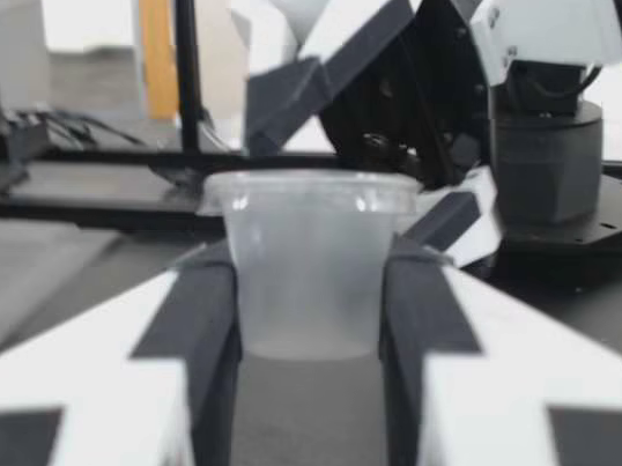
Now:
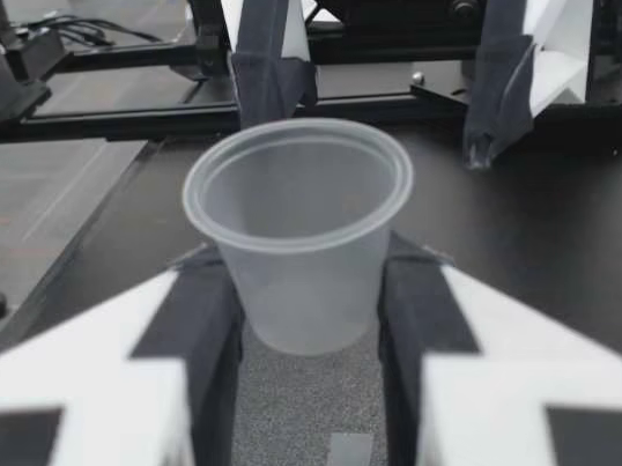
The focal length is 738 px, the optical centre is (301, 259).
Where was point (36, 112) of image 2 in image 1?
[11, 193]
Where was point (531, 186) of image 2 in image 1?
hidden
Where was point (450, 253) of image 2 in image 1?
hidden
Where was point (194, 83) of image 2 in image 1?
[174, 187]
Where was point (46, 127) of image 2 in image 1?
[19, 209]
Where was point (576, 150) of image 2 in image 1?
[542, 284]
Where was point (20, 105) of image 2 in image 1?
out of view
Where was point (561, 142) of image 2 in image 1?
[528, 276]
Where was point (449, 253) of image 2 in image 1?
hidden
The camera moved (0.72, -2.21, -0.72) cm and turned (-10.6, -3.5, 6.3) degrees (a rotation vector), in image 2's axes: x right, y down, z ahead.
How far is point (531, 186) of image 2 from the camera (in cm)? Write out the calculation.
In image 1: hidden, so can't triangulate
Depth by eye ≈ 47.8 cm
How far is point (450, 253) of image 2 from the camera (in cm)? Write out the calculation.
In image 1: hidden, so can't triangulate
Depth by eye ≈ 42.7 cm
